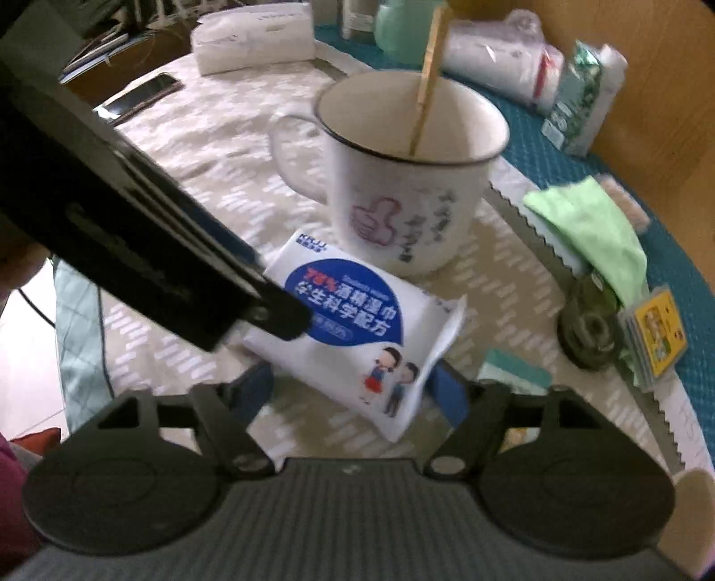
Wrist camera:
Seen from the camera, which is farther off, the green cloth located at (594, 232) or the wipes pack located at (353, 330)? green cloth
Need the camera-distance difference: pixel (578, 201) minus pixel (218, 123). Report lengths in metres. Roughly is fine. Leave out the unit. -0.06
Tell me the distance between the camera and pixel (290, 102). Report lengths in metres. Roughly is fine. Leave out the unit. 0.28
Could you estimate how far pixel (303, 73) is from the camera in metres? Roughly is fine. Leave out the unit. 0.32
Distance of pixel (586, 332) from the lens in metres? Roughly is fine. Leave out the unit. 0.16
